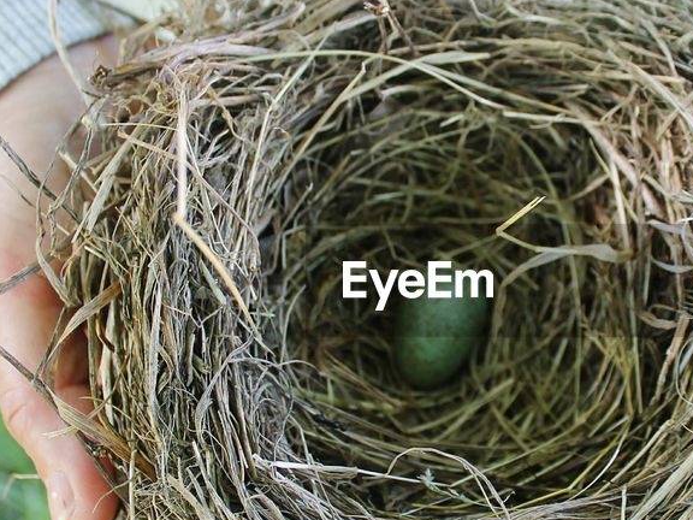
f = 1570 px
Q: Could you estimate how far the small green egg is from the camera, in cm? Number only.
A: 33.6
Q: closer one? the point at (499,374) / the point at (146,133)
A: point at (146,133)
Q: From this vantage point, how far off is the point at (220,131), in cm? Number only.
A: 29.0
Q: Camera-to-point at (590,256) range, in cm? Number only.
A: 33.1
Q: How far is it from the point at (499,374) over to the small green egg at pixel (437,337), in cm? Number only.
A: 2.0
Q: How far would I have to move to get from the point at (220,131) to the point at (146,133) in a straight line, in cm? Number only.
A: 1.6
